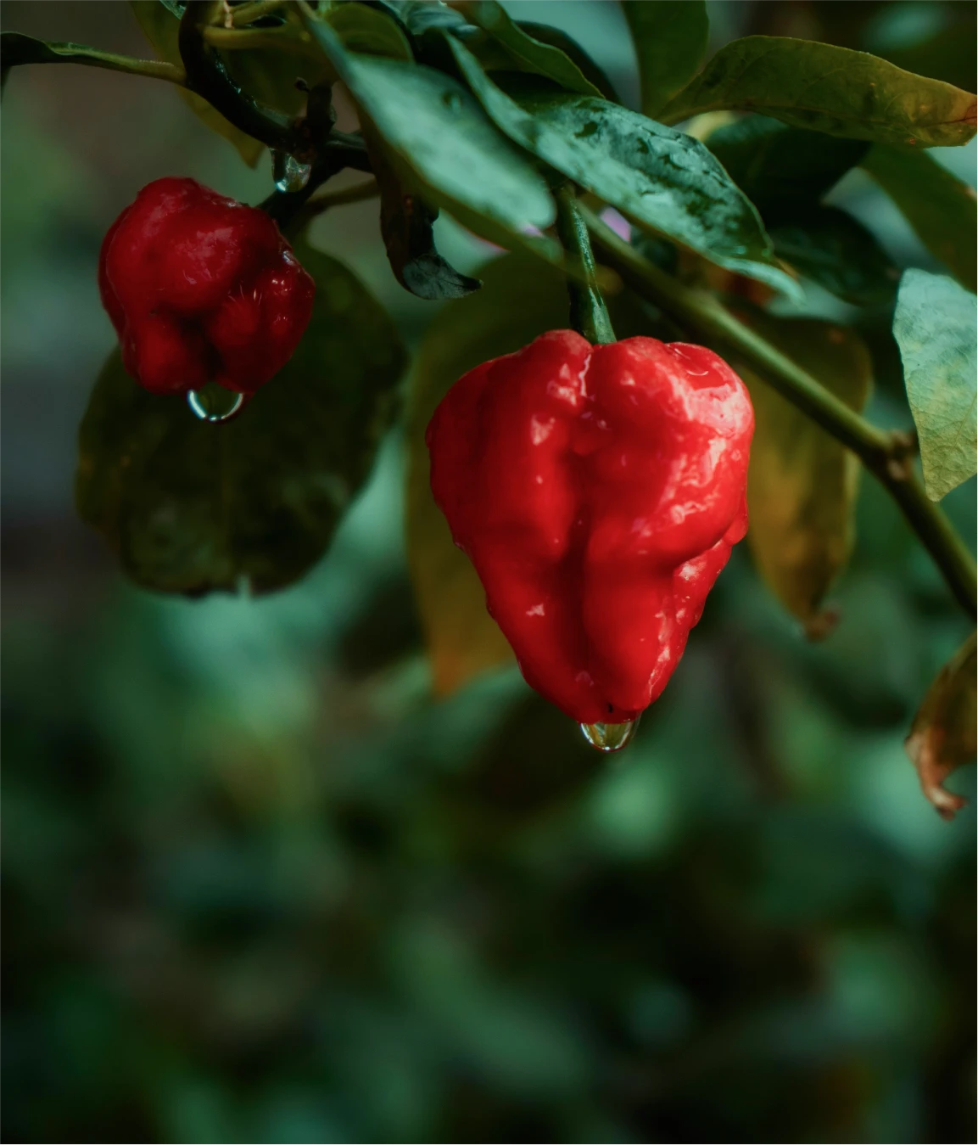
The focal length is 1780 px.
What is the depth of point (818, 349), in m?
0.286
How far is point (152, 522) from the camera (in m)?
0.277
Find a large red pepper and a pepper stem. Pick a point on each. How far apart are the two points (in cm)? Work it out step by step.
Large red pepper: pixel (596, 505), depth ≈ 21.1 cm
Pepper stem: pixel (587, 268), depth ≈ 20.6 cm
Offset across the image ≈ 2.7 cm
Depth offset = 21.1 - 20.6 = 0.5 cm
Distance = sqrt(offset across the image^2 + depth offset^2) = sqrt(2.7^2 + 0.5^2) = 2.7 cm
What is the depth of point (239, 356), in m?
0.221
